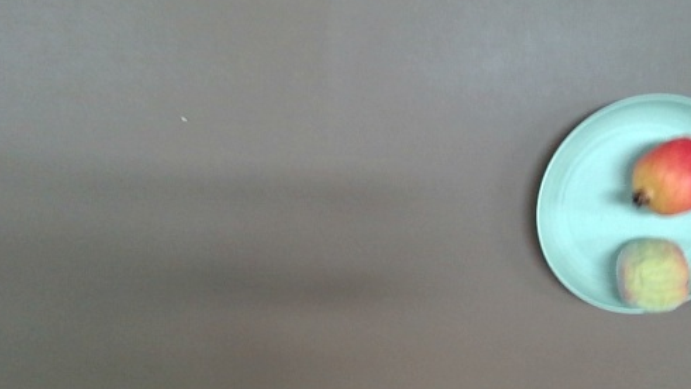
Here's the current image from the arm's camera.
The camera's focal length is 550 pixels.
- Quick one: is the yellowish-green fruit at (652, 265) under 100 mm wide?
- Yes
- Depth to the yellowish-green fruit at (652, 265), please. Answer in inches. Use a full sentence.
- Looking through the camera, the yellowish-green fruit at (652, 265) is about 21.3 in away.
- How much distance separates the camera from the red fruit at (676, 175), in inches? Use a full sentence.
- Looking through the camera, the red fruit at (676, 175) is about 20.0 in away.
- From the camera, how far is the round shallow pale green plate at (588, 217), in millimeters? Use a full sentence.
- The round shallow pale green plate at (588, 217) lies at roughly 576 mm from the camera.
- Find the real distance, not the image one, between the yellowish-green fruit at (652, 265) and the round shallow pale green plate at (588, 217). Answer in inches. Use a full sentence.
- The yellowish-green fruit at (652, 265) and the round shallow pale green plate at (588, 217) are 3.2 in apart.
